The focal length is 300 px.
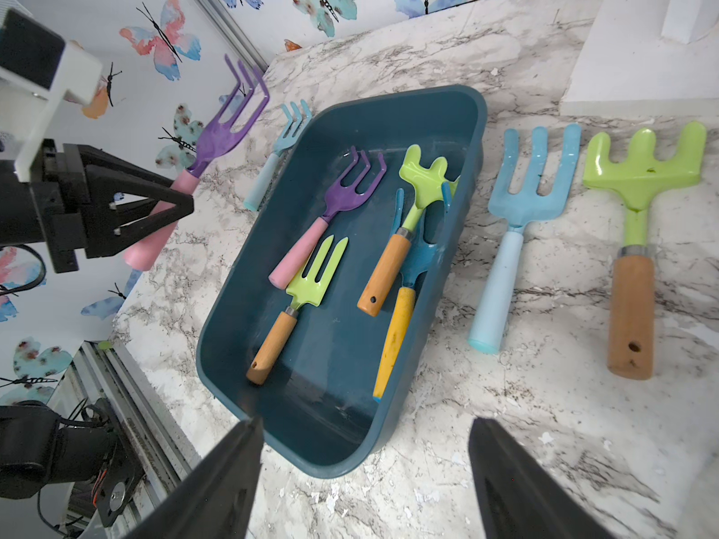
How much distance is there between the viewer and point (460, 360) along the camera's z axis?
26.8 cm

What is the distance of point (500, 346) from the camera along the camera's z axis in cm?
25.7

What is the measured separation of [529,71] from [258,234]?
368 mm

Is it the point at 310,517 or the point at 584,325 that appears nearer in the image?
the point at 584,325

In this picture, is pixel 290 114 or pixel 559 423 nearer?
pixel 559 423

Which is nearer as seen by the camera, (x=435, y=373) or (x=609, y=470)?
(x=609, y=470)

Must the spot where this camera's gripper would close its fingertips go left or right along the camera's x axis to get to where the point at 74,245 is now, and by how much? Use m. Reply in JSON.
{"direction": "left", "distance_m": 0.196}

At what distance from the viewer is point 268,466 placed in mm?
320

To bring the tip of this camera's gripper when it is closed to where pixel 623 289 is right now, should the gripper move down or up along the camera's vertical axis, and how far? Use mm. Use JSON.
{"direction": "up", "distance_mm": 37}

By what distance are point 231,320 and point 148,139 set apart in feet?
1.724

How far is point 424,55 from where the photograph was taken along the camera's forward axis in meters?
0.457

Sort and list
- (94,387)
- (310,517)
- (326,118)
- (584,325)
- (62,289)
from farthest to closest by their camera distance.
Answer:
(62,289), (94,387), (326,118), (310,517), (584,325)

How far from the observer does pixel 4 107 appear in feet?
0.589

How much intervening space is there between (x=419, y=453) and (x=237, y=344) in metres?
0.239

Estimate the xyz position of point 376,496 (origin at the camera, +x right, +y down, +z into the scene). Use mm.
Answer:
(15, 180, 258)

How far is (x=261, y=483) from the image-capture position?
31.6 cm

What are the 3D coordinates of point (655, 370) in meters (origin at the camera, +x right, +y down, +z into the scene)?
(0.200, 0.064, 0.207)

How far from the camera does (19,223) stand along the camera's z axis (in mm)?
195

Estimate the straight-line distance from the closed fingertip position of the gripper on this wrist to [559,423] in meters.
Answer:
0.198

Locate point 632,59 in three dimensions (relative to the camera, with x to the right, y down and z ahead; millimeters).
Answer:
(254, -183, 282)

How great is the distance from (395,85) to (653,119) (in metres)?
0.317

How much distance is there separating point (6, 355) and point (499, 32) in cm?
96.2

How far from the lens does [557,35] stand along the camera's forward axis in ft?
1.155

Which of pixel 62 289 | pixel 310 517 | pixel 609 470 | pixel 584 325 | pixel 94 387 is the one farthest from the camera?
pixel 62 289

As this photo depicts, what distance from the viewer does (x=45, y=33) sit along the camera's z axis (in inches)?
6.88

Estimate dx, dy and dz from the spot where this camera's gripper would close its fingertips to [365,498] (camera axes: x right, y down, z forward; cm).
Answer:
(0.5, 13.5, 16.6)

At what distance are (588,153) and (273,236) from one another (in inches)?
13.31
